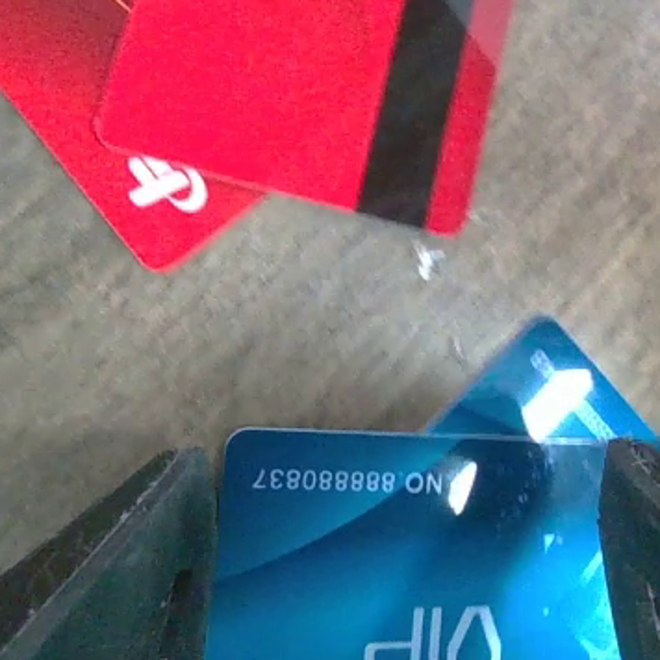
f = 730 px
Suppose the blue VIP card at (542, 388) stays put and the bright blue credit card at (379, 549) gets nudged away from it. Seen from the camera, does the bright blue credit card at (379, 549) slide left or right? Answer: left
Ranked by vertical place in the image, with rank 1 nearest the top edge, which of the bright blue credit card at (379, 549) or the blue VIP card at (542, 388) has the higher-numbered rank? Answer: the bright blue credit card
Dragging a cursor across the photo from the left edge to the right edge, which would it pass first, the bright blue credit card at (379, 549) or the blue VIP card at (542, 388)? Answer: the bright blue credit card
